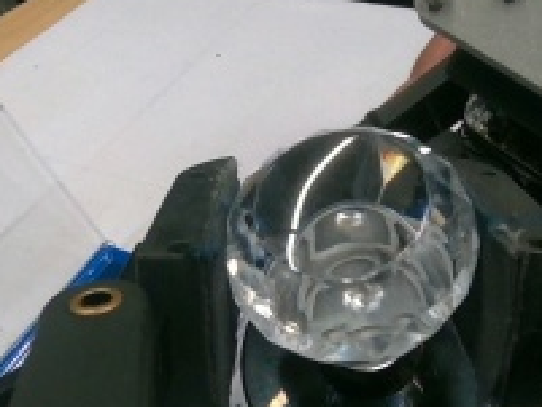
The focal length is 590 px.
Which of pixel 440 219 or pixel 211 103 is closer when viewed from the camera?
pixel 440 219

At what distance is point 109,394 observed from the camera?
61 millimetres

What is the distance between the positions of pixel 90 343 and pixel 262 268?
0.030 m

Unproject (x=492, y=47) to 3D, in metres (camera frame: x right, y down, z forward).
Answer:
(0.044, -0.031, 0.114)

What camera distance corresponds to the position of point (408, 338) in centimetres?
8.6

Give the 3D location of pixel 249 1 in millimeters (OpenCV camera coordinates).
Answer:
(-18, -180, 539)

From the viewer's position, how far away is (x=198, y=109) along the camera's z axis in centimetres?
42.0

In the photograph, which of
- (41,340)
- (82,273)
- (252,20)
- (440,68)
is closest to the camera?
(41,340)

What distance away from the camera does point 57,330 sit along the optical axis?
7.2cm

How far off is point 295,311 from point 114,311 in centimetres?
2.7

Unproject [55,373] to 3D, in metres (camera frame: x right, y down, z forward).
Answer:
(-0.024, 0.019, 0.065)

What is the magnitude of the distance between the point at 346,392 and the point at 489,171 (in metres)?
0.048

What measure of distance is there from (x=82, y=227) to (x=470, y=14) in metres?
0.271

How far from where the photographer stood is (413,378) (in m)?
0.099

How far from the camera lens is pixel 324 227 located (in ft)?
0.308

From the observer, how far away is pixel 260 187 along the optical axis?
0.099 meters

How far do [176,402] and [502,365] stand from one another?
0.162 ft

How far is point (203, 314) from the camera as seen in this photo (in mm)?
83

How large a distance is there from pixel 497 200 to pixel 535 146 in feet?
0.240

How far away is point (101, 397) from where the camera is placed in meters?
0.061

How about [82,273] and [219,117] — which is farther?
[219,117]

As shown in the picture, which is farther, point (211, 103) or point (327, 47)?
point (327, 47)

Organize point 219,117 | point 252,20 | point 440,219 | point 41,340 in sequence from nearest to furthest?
1. point 41,340
2. point 440,219
3. point 219,117
4. point 252,20
